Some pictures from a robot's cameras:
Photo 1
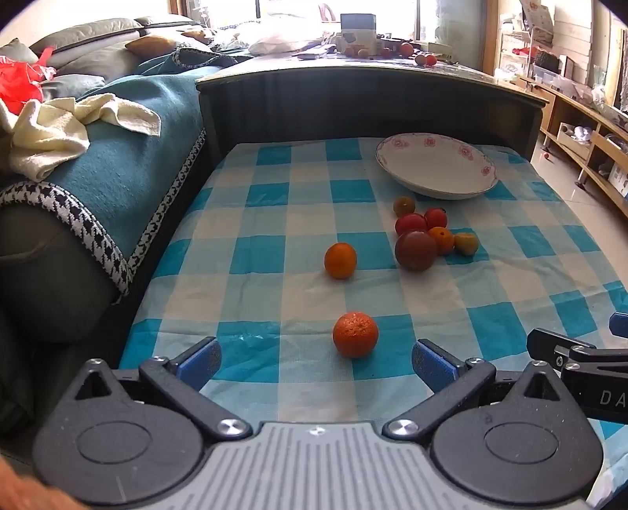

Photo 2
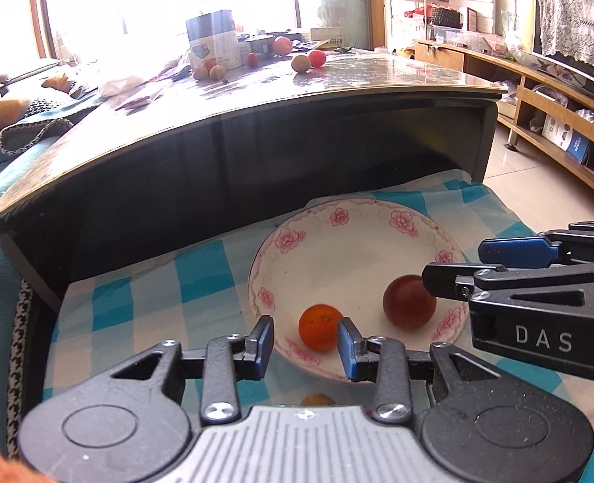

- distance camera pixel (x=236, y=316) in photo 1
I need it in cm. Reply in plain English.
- 24.7 cm, roughly.
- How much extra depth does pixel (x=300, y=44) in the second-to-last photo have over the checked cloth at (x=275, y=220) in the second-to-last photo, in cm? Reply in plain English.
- Pixel (x=300, y=44) in the second-to-last photo is 45.9 cm farther back.
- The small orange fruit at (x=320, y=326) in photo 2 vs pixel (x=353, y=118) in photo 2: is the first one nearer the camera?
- Yep
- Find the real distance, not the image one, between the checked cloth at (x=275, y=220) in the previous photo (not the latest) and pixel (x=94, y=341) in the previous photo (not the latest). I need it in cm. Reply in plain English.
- approx 25.1 cm
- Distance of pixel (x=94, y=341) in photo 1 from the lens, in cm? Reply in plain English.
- That's 23.7 cm.
